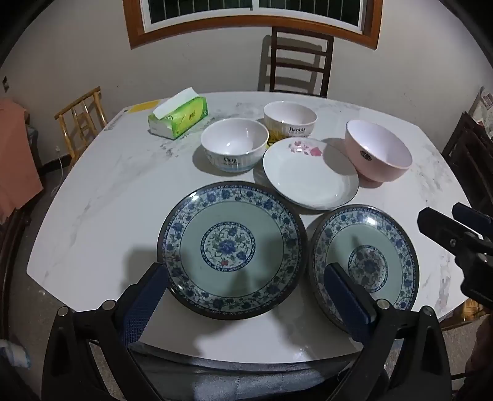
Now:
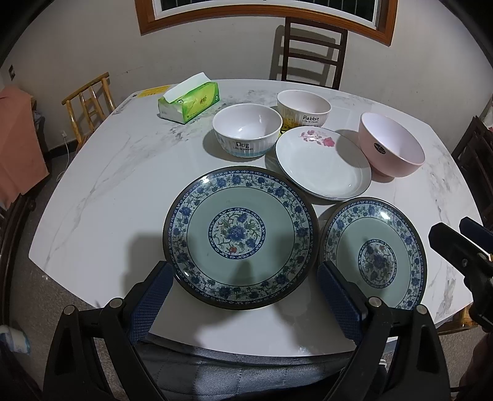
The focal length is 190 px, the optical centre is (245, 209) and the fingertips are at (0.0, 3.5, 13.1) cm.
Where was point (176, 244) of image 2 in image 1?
[170, 259]
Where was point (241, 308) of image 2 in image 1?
[234, 318]
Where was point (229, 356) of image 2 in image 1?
[227, 364]
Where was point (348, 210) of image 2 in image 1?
[336, 218]
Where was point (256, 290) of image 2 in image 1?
[248, 300]
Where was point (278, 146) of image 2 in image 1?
[265, 160]
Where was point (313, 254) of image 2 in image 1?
[302, 264]
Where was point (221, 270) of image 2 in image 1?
[214, 282]
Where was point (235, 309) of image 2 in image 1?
[229, 320]
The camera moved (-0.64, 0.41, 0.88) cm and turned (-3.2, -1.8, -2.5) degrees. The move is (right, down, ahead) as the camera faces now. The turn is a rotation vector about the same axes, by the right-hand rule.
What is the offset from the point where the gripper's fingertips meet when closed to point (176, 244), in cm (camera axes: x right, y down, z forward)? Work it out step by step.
Match in image 1: (170, 259)
Lens distortion: small
Corrected for the turn = (170, 259) rotated by (3.2, 1.8, 2.5) degrees = (176, 244)
Disparity in x = 176 - 176 = 0 px, too small to triangulate
Estimated depth: about 22.7 cm
Right of the camera: about -8.8 cm
Down from the camera: about 4.4 cm
From the fingertips = (right, down, depth) - fingertips = (-8.8, 4.4, 22.7) - (0.0, 3.5, 13.1) = (-8.8, 0.9, 9.6) cm
Between the fingers? no
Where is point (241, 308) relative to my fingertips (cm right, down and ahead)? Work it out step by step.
Match in image 1: (234, 318)
Lens distortion: too large to triangulate
Estimated depth: about 17.9 cm
Right of the camera: about -0.4 cm
Down from the camera: about 10.3 cm
From the fingertips = (right, down, depth) - fingertips = (-0.4, 10.3, 17.9) - (0.0, 3.5, 13.1) = (-0.4, 6.8, 4.8) cm
Between the fingers? no
